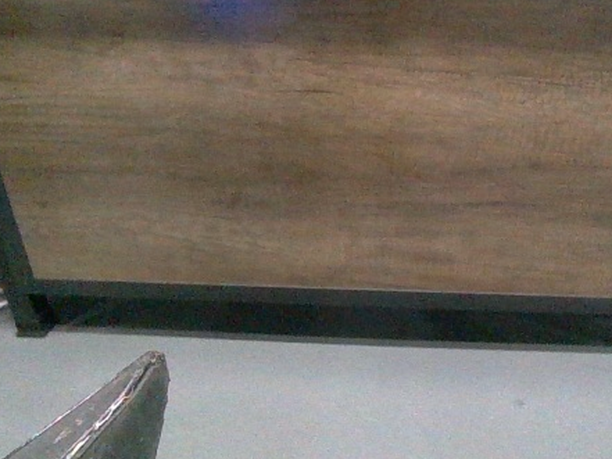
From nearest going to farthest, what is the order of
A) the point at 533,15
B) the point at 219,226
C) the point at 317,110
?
the point at 533,15
the point at 317,110
the point at 219,226

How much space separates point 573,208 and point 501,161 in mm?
122

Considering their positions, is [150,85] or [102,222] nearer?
[150,85]

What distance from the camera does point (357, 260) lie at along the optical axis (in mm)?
781

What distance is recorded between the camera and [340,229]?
2.489 feet

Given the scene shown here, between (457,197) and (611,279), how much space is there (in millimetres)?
262

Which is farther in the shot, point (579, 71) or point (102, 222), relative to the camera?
point (102, 222)

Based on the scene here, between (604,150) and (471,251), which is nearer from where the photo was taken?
(604,150)

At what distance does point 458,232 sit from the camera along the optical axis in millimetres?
737

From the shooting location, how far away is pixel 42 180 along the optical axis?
782 millimetres

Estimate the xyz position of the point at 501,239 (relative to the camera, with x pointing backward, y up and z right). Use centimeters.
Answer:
(-73.4, -1.3, 26.7)

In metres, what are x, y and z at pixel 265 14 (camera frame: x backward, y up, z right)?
(-0.632, 0.241, -0.044)

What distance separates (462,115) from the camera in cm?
65.5

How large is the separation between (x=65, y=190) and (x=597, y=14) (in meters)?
0.699

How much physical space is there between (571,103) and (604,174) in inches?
4.25

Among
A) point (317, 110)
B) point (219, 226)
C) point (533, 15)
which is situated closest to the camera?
point (533, 15)

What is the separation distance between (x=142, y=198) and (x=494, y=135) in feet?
1.548

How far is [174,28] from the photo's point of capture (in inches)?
25.74

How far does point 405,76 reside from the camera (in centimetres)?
64.1

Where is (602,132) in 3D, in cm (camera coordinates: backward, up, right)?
(-64.2, 11.8, 35.9)

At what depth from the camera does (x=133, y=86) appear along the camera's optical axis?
0.694 m

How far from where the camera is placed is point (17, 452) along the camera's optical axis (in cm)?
7.5

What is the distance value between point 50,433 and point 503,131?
657mm
